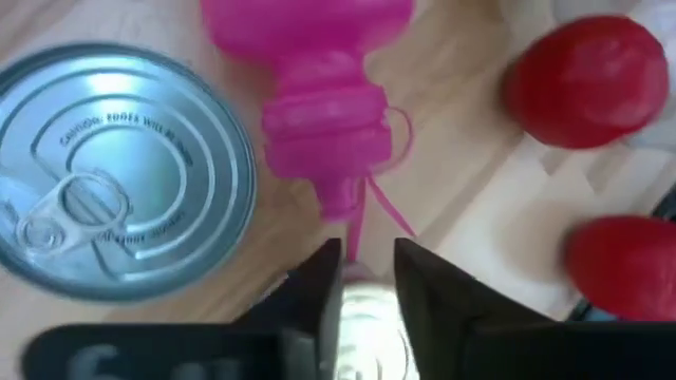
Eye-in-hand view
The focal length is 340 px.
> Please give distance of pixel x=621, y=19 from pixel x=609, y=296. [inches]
5.9 inches.
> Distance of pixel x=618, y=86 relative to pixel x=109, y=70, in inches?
7.9 inches.
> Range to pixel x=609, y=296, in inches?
7.9 inches.
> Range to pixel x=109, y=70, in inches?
4.2 inches.
